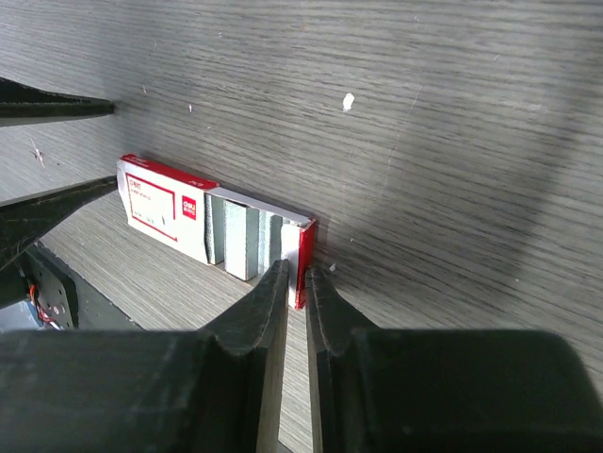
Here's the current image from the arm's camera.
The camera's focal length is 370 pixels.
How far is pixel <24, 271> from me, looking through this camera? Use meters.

The depth is 0.37 meters.

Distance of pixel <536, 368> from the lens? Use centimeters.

Approximately 3 centimeters.

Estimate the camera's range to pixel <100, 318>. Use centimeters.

Estimated at 32 centimeters.

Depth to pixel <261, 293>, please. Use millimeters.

I'd say 107 millimeters.

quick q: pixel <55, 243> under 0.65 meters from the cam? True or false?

True

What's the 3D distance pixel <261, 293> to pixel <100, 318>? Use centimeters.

Somewhere around 28 centimeters.

